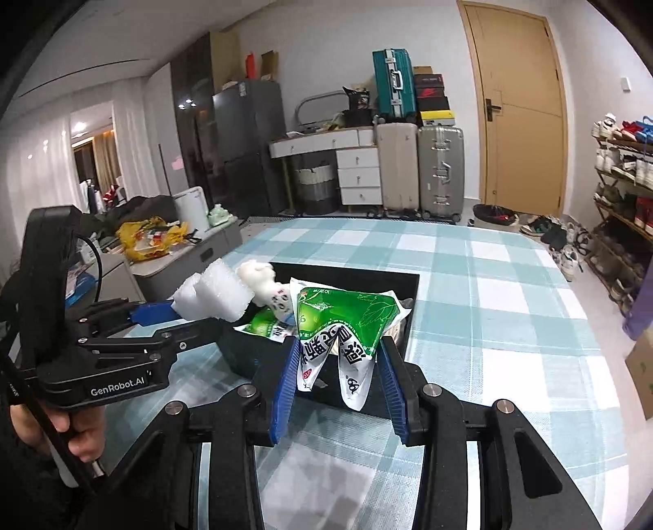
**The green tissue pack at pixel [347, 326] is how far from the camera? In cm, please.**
11.8cm

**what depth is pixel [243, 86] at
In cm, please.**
164.5cm

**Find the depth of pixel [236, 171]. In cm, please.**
220.6cm

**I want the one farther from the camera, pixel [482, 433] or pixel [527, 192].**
pixel [527, 192]

